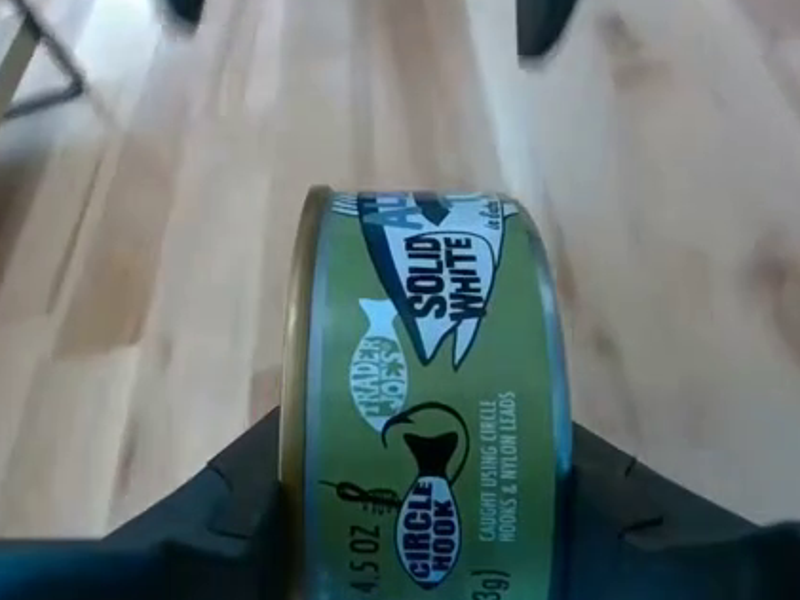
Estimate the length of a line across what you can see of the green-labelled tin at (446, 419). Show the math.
Real size ~ 3.5 cm
Opposite edges: (282, 419), (569, 419)
Size in the image = 569 - 282 = 287 px
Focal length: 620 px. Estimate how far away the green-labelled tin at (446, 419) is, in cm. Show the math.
Distance = focal length * real size / size in the image = 620 * 3.5 / 287 = 7.6 cm
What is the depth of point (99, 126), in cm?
30.8
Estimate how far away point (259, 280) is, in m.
0.22
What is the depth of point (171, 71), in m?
0.32
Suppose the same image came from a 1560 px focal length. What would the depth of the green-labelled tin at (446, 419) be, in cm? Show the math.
Distance = focal length * real size / size in the image = 1560 * 3.5 / 287 = 19.0 cm
